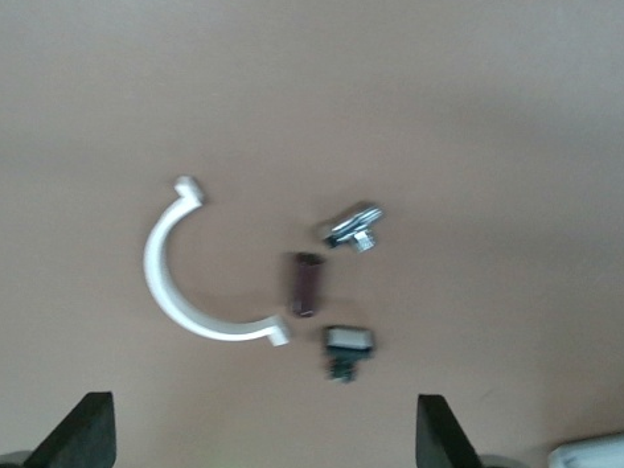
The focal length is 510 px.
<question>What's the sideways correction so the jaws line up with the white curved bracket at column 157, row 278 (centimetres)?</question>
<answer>left: 13.3 cm</answer>
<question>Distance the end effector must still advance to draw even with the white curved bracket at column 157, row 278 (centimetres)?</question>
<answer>35.9 cm</answer>
